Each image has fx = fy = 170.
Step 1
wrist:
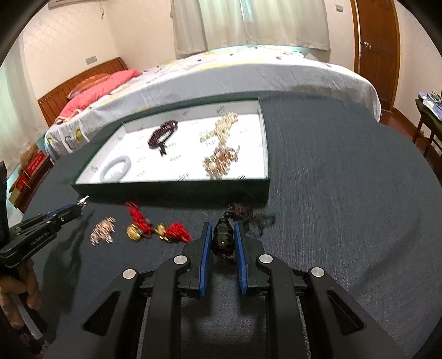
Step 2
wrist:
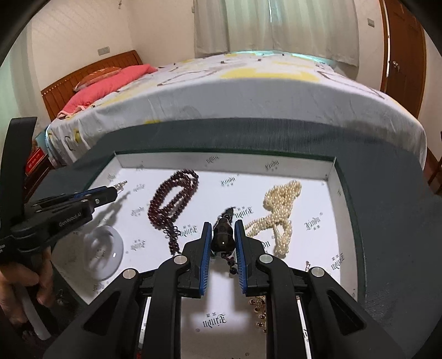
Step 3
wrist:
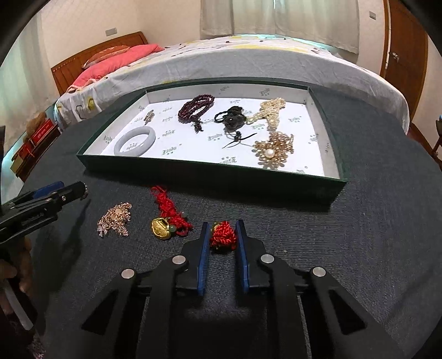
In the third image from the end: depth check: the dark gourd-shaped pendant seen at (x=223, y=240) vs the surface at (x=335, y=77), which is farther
The surface at (x=335, y=77)
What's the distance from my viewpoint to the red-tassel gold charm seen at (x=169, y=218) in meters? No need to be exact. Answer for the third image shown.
Approx. 0.13 meters
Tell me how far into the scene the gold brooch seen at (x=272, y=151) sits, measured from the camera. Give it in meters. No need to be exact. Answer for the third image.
Approx. 0.16 meters
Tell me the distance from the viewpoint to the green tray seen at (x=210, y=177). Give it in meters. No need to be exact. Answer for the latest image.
Approx. 0.14 meters
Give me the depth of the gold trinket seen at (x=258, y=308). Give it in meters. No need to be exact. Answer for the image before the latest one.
Approx. 0.10 meters
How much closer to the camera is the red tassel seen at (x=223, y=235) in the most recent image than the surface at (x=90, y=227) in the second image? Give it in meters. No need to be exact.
0.06 meters
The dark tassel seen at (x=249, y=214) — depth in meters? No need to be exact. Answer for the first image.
Approx. 0.16 meters
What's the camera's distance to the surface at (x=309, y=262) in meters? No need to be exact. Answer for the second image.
Approx. 0.12 meters
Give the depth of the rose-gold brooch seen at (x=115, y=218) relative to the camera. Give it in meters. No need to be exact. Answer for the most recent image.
Approx. 0.14 meters
